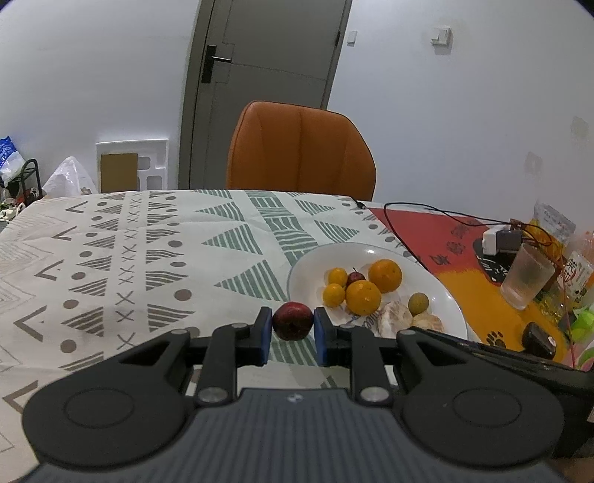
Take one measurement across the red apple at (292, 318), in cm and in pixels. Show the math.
True size ≈ 2.0 cm
Edge pixels: (292, 301), (292, 340)
Size in the image = 340 − 301 = 39 px
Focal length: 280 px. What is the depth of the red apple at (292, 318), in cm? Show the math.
Distance from the camera = focal length × true size / size in the image = 280 × 2.0 / 39 = 14.4 cm
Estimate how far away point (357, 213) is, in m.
0.510
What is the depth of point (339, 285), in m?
0.291
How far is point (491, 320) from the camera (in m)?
0.338
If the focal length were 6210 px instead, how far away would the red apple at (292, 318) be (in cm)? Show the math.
Distance from the camera = focal length × true size / size in the image = 6210 × 2.0 / 39 = 318.5 cm
